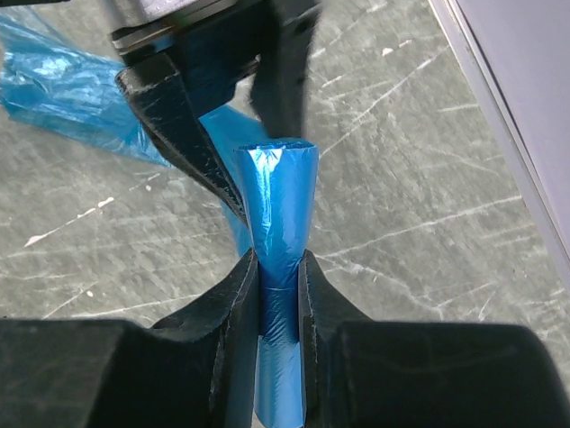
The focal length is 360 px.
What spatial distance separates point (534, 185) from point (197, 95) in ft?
1.739

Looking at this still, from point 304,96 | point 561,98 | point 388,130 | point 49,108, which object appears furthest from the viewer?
point 561,98

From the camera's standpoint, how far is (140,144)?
422 millimetres

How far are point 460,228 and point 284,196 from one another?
453 mm

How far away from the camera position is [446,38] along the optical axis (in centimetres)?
48.4

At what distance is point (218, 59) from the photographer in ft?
0.551

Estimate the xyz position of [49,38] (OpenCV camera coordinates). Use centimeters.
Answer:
(-27.1, -20.1, 40.7)

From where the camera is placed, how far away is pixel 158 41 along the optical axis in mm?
137

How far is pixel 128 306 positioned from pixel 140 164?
0.172m

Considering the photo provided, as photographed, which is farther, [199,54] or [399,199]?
[399,199]

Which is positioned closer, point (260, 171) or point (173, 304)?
point (260, 171)

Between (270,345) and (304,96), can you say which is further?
(304,96)

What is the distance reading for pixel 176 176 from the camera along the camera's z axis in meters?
0.434

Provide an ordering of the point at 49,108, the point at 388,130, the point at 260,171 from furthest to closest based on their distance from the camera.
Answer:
the point at 388,130 > the point at 49,108 > the point at 260,171

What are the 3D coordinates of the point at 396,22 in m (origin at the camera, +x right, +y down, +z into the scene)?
(0.151, -0.260, 0.471)

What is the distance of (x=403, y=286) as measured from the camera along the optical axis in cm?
48.5

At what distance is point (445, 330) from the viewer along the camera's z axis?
0.033m

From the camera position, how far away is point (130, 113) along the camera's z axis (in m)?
0.414

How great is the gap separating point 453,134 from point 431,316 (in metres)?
0.258

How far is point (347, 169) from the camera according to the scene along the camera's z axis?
0.467 m

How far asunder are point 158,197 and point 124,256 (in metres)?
0.080

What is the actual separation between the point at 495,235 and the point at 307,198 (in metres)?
0.485

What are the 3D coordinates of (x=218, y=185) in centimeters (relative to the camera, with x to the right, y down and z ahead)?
(-3.6, -1.5, 19.1)
